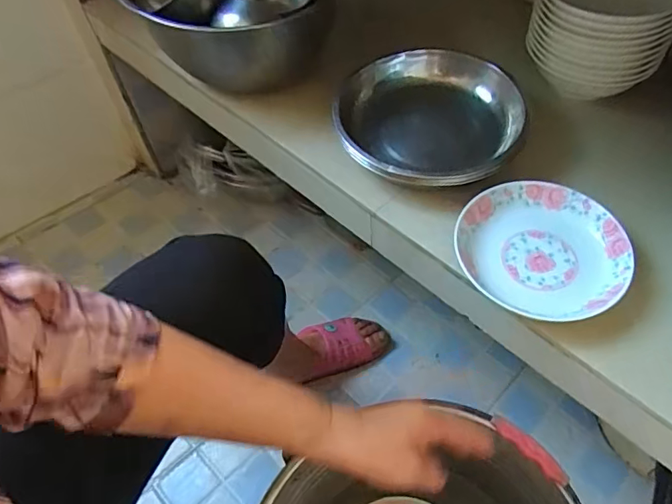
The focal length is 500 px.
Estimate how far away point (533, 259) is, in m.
0.498
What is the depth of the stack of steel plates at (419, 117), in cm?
61.1
